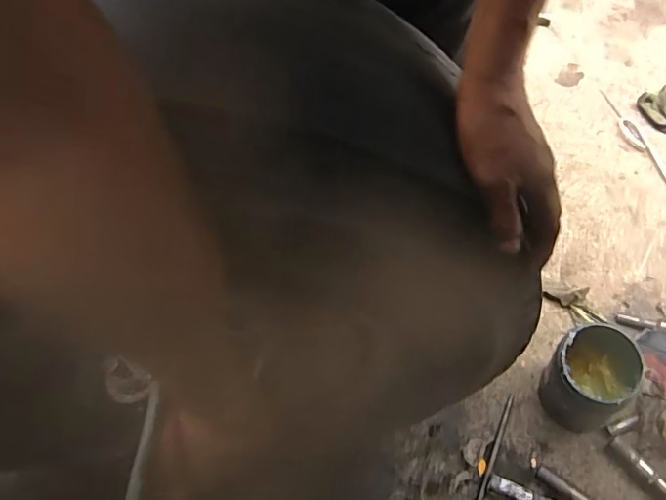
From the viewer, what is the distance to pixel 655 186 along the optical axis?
1.065 meters

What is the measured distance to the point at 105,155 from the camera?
22.8 centimetres

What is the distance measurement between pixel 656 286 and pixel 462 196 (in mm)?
818

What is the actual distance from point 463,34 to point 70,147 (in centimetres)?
43.4

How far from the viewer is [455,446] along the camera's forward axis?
0.894 meters

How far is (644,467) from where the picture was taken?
0.800m

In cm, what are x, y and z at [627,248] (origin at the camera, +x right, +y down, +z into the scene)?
(59.9, -0.3, 100.8)

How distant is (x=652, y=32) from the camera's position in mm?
1269

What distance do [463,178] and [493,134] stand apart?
0.116 ft

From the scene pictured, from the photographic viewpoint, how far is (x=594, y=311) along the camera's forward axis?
0.943 meters

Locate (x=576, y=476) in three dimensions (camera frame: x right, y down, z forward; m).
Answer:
(0.404, 0.375, 0.832)

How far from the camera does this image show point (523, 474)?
85.2cm

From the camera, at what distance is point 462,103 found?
364 mm

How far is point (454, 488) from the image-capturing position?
85.9 cm

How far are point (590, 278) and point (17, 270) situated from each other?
3.214ft

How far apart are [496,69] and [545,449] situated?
2.436ft

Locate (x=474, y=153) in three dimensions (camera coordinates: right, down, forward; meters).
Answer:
(0.097, -0.065, 0.355)
